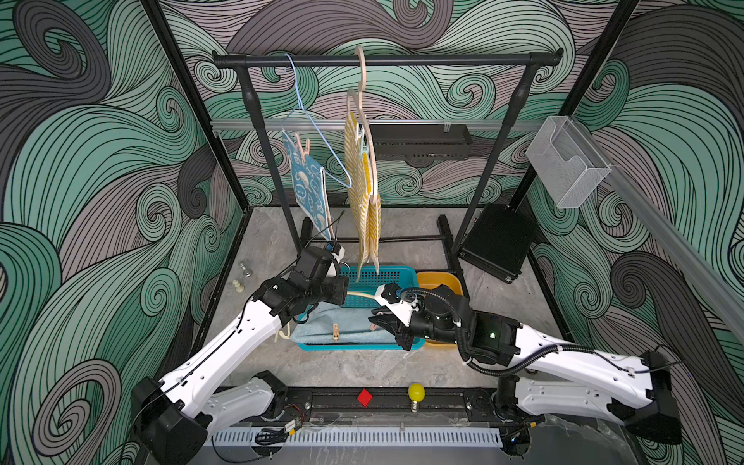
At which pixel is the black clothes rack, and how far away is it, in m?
(457, 241), 0.976 m
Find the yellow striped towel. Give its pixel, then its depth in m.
(367, 214), 0.632 m
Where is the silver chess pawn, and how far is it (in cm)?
(247, 272), 100.4 cm
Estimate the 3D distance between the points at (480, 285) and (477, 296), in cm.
5.0
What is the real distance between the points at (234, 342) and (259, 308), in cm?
6.5
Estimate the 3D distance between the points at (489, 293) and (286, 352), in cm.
69.1
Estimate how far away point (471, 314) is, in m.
0.511
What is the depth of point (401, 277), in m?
0.935
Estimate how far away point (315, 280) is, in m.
0.580
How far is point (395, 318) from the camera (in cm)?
55.6
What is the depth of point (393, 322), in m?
0.572
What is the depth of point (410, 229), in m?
1.161
